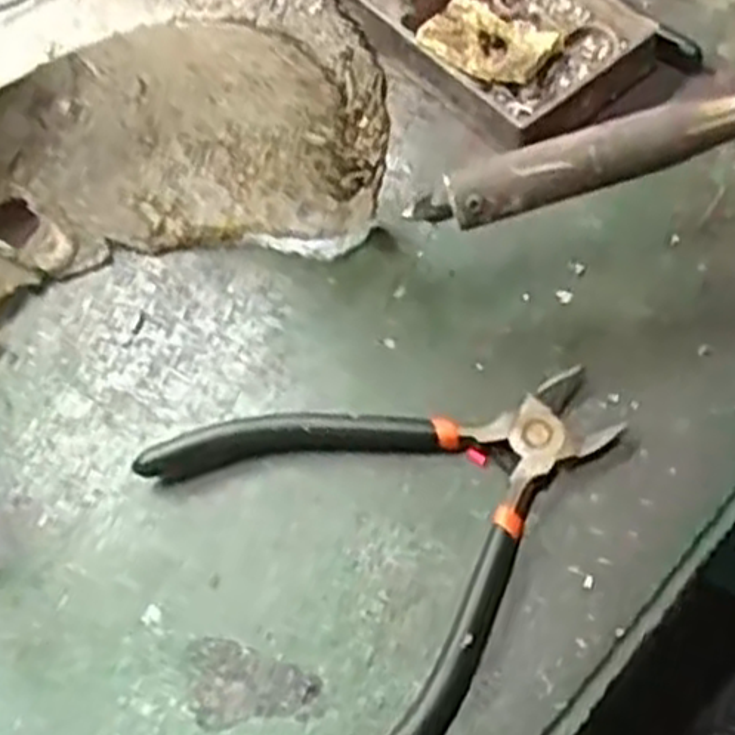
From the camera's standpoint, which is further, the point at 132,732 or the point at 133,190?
the point at 133,190

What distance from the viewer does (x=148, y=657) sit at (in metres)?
0.332

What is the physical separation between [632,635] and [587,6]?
0.249 m

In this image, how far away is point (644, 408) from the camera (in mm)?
350

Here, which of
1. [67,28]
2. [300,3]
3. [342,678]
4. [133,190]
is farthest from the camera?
[133,190]

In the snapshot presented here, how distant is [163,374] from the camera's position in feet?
1.238

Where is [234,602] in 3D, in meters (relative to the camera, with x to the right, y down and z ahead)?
(-0.041, 0.073, 0.336)

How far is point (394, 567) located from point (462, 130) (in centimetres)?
17.9

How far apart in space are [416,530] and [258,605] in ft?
0.177

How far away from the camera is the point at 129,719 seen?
324 millimetres

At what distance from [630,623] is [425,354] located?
114 millimetres

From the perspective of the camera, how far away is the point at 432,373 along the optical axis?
364 millimetres

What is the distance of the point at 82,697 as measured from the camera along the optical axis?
12.95 inches

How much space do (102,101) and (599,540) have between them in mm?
231

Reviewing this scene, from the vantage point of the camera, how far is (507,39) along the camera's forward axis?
0.414 metres

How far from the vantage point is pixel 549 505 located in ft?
1.116

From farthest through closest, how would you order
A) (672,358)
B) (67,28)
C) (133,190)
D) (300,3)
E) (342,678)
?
1. (133,190)
2. (672,358)
3. (342,678)
4. (300,3)
5. (67,28)

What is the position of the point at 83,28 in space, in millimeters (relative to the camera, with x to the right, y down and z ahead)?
(-63, -76, 240)

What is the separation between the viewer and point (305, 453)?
353 millimetres

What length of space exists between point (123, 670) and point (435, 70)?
0.241m

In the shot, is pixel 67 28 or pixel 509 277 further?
pixel 509 277

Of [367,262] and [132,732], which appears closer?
[132,732]

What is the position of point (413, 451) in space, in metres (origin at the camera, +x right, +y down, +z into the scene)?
(0.015, 0.028, 0.351)
